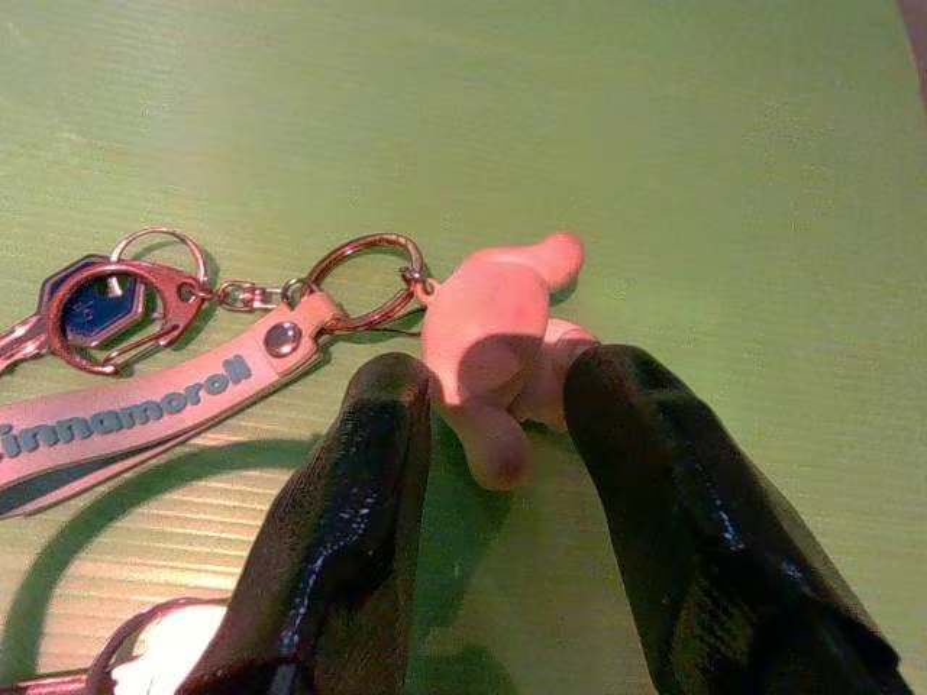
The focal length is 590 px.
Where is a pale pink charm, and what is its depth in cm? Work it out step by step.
Location: (493, 340)
Opposite edges: (495, 248), (525, 478)
Apparent span = sqrt((525 - 495)^2 + (478 - 248)^2) = 232 px
Real span: about 4.6 cm
Distance from the camera = focal length * real span / apparent span = 590 * 4.6 / 232 = 11.7 cm
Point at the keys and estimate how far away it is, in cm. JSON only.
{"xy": [138, 310], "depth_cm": 11.7}
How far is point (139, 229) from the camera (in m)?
0.126
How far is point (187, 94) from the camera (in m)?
0.142
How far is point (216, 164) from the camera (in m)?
0.135
